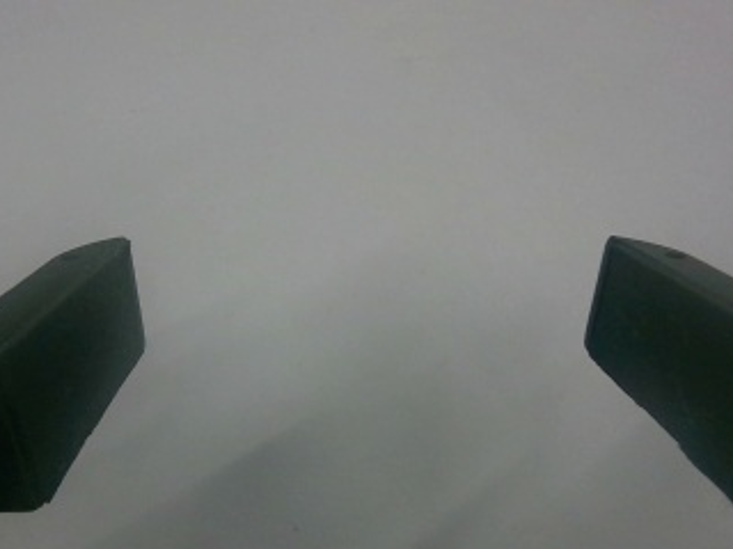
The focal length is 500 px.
Of the two, the spot at (392,499) and the spot at (225,293), which one is farther back? Answer: spot at (225,293)
please estimate depth for the spot at (33,499)
Answer in m. Digits only. Answer: 0.063
closer to camera: the spot at (202,447) or the spot at (83,106)? Answer: spot at (202,447)
How far is the spot at (711,406) from me, looking through this camera? Answer in m. Digits only. Answer: 0.072
Check whether the distance from the camera to the spot at (541,458) is below 0.2 m. Reply YES or NO. Answer: YES
What distance separates the spot at (83,106) from the spot at (33,499)? Answer in m. Digits only. Answer: 0.198
